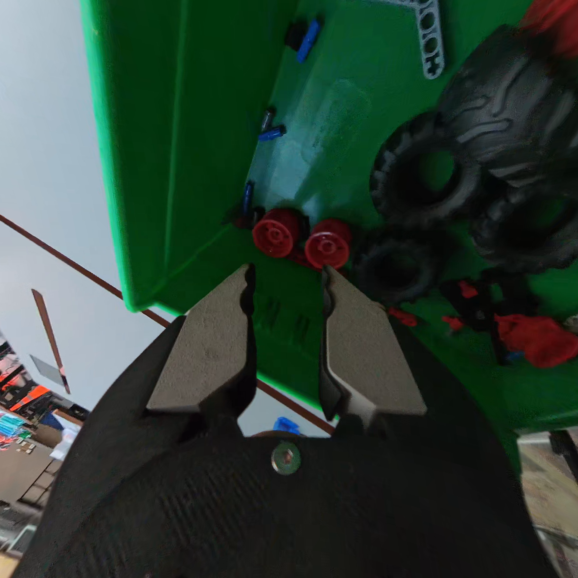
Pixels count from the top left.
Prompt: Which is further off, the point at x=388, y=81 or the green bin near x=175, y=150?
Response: point at x=388, y=81

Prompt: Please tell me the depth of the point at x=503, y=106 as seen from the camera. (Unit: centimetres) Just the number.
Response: 7.7

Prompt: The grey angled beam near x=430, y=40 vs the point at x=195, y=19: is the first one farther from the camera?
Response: yes

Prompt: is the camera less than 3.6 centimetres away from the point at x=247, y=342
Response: no

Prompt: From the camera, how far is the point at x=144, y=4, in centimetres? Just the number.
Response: 6.0

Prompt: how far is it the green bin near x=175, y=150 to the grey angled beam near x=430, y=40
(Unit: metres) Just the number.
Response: 0.119

